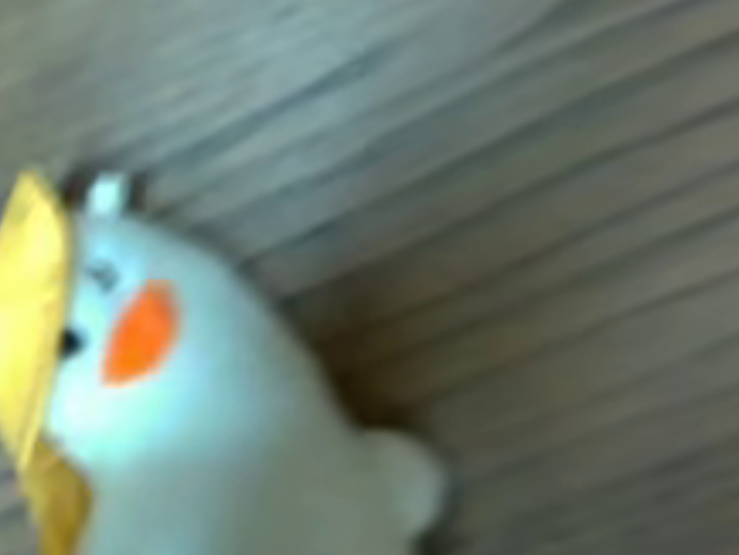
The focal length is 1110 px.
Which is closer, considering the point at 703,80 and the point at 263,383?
the point at 263,383

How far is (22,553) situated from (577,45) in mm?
158

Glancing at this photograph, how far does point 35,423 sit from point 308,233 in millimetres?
72

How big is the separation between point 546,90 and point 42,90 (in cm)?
10.3

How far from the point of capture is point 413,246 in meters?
0.232

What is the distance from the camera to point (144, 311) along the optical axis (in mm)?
190

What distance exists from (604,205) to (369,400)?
0.199 feet

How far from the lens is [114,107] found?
0.227m

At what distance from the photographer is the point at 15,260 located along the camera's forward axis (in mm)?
187

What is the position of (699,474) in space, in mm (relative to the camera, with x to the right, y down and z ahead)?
(63, 39, 238)

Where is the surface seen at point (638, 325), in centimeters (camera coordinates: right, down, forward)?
(5.1, 0.9, 23.4)

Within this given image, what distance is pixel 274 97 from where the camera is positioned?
22.8cm

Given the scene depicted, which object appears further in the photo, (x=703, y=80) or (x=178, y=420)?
(x=703, y=80)

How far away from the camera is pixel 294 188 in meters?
0.230

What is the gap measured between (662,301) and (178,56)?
108 millimetres

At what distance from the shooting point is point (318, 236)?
0.758 feet

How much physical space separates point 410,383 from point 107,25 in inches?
3.84

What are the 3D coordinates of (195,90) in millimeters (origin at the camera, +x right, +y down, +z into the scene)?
(-36, -39, 227)

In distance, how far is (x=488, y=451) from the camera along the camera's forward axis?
0.236m

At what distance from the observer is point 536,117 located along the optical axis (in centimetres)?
22.9
